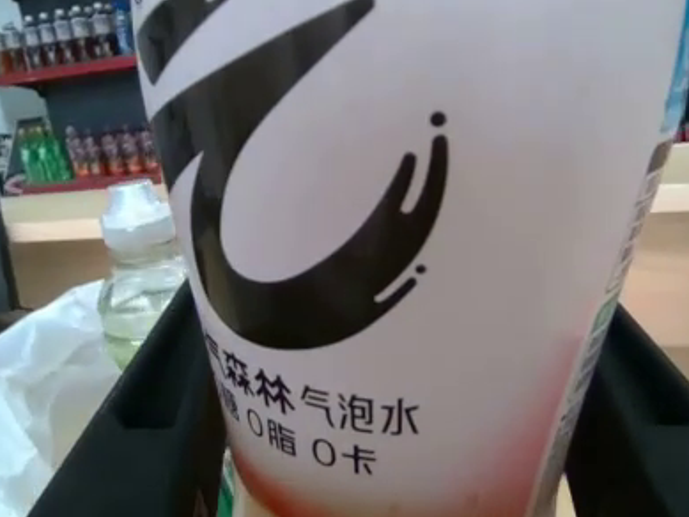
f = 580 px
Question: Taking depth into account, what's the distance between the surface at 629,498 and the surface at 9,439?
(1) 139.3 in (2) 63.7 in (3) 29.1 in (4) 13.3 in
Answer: (4) 13.3 in

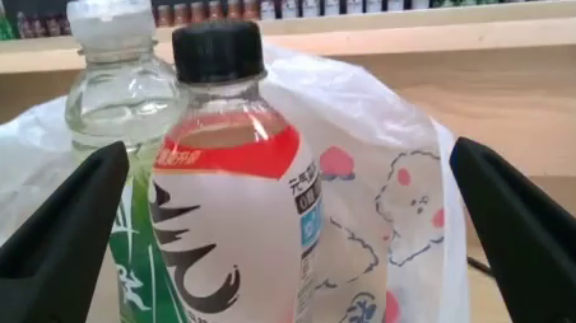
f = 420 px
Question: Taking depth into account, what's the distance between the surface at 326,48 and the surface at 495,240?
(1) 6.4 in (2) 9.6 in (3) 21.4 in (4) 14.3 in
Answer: (2) 9.6 in

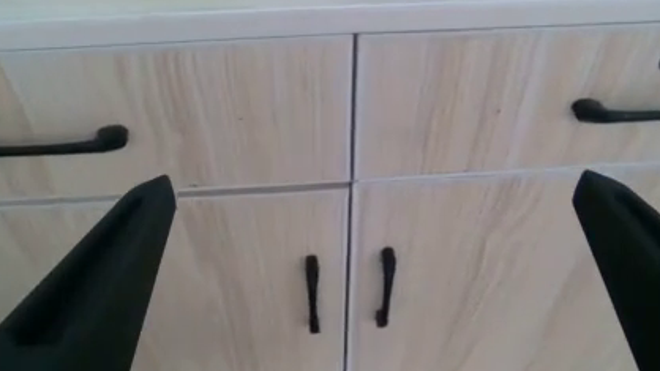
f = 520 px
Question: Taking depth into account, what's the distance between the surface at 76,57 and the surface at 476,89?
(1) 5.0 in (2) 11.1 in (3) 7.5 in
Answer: (2) 11.1 in

